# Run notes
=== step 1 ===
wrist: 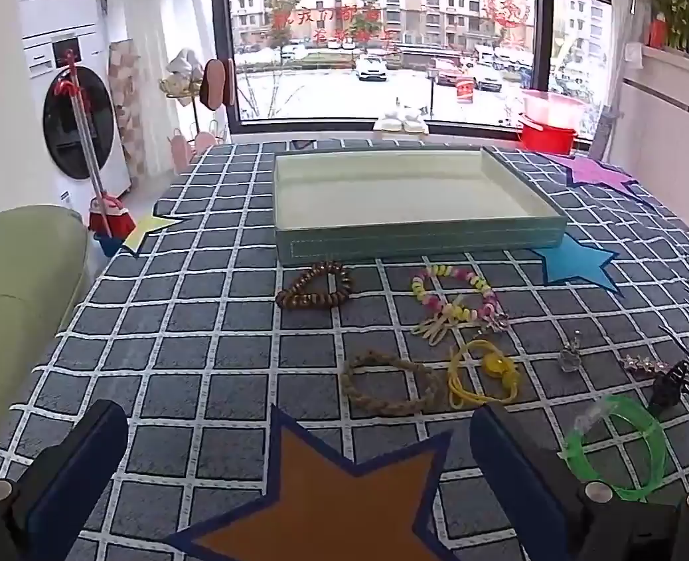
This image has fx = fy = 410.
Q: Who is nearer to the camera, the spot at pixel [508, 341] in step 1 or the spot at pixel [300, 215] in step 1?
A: spot at pixel [508, 341] in step 1
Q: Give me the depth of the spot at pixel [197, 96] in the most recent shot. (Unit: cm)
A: 173.7
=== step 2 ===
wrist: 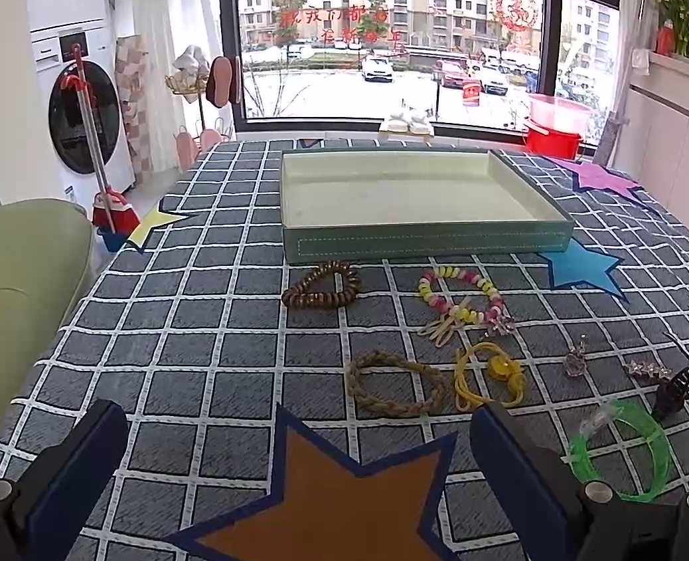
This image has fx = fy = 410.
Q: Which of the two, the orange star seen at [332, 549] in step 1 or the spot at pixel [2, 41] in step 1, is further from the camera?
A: spot at pixel [2, 41] in step 1
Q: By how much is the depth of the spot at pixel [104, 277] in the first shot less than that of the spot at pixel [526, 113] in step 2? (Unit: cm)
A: 173.9
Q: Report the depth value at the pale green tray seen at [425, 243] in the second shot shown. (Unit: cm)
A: 35.5
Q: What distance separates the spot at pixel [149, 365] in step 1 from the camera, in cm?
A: 25.3
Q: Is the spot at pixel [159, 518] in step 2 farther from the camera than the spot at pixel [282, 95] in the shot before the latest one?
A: no
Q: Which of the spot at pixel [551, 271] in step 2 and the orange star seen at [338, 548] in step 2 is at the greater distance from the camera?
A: spot at pixel [551, 271] in step 2
